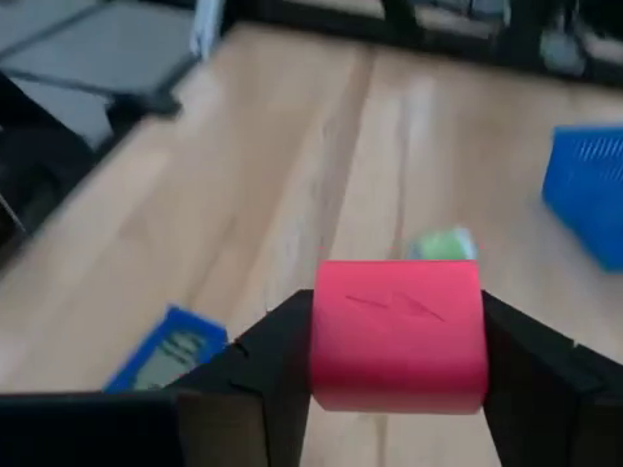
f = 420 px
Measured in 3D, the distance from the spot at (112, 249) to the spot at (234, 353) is 0.235 metres.
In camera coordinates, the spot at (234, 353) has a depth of 0.071 metres.
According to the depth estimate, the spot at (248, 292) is 0.258 metres from the camera.
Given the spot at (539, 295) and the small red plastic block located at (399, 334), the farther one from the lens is the spot at (539, 295).
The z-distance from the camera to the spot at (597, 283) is 0.279 metres.
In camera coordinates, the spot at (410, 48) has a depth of 0.534 metres.
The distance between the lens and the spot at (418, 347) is 0.086 metres.
